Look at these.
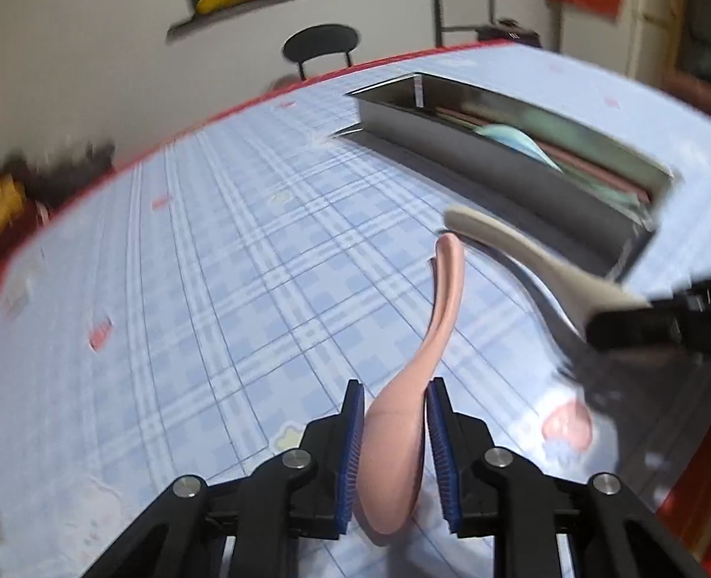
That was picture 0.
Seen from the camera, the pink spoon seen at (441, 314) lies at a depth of 16.6 centimetres.
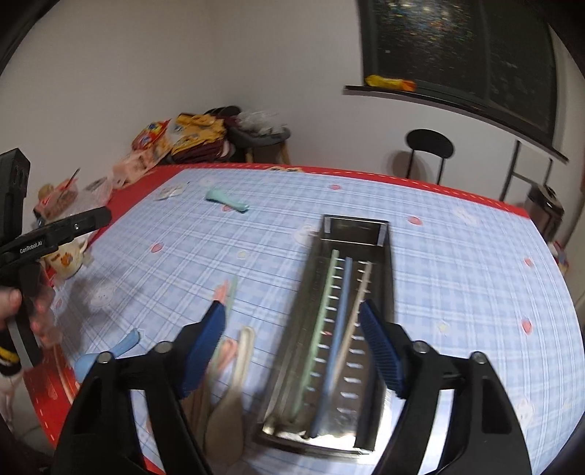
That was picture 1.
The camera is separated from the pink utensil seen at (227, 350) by 20.1 centimetres.
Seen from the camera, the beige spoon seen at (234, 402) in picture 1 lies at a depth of 16.5 centimetres.
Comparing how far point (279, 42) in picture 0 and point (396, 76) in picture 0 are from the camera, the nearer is point (396, 76) in picture 0.
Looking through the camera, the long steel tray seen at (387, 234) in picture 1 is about 28.0 centimetres away.
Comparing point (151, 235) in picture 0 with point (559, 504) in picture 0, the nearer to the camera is point (559, 504) in picture 0.
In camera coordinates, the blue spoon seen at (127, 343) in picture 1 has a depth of 21.2 centimetres.
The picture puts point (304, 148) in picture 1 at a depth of 123.2 centimetres.
